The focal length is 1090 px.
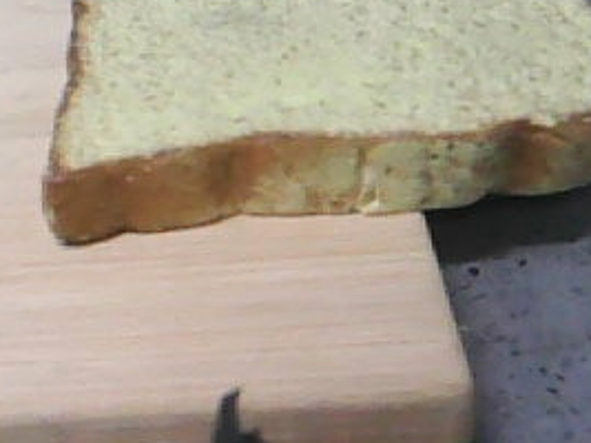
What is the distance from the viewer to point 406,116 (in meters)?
0.253

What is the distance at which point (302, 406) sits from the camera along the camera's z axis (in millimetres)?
198

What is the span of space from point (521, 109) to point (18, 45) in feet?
0.545

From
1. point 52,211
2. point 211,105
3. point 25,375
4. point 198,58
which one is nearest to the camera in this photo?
point 25,375

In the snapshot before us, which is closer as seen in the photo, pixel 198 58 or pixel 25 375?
pixel 25 375

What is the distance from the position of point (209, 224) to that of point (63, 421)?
70 millimetres

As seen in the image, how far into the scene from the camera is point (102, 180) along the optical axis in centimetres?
23.8

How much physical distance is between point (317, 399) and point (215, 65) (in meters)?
0.113

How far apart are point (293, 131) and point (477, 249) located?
0.179 feet

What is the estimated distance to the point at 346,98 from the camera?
10.32 inches

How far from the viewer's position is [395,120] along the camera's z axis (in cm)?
25.1

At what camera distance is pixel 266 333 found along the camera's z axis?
8.43 inches

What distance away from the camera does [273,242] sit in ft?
0.799

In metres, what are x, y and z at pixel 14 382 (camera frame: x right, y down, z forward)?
(-0.053, 0.030, 0.202)

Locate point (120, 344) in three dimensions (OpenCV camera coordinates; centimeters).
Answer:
(-3.4, 2.4, 21.2)

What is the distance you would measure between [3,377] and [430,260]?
0.092 m

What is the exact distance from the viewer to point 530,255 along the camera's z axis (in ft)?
0.863

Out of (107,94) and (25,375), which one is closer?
(25,375)

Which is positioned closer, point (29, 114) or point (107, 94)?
point (107, 94)

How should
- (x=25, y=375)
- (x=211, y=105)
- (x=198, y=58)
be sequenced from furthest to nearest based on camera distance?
(x=198, y=58) > (x=211, y=105) > (x=25, y=375)

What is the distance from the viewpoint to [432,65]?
276mm

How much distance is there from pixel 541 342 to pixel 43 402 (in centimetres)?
10.4

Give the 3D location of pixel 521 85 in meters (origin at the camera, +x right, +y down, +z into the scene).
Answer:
(0.053, -0.032, 0.266)
